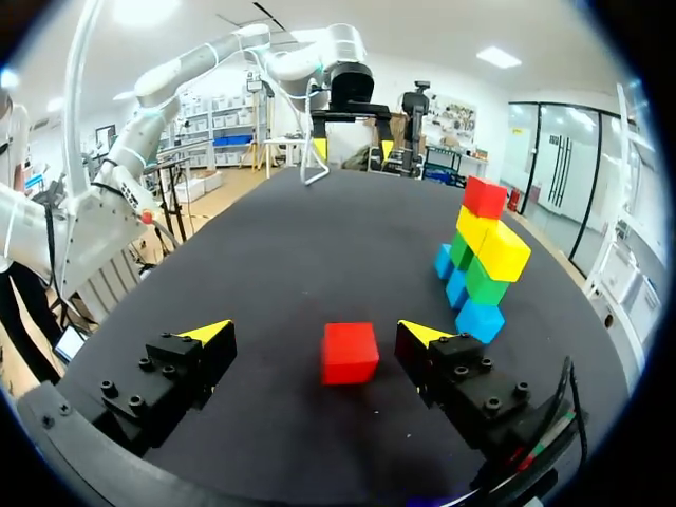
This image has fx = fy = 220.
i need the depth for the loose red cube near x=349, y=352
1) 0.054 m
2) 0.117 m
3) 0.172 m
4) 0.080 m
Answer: 2
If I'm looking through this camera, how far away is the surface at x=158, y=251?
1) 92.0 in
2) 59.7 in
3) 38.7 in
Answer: 2
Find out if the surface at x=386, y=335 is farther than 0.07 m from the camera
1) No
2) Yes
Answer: 2
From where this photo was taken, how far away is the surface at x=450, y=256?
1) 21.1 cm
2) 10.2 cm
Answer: 1
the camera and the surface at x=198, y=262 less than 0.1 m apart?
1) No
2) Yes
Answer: 1
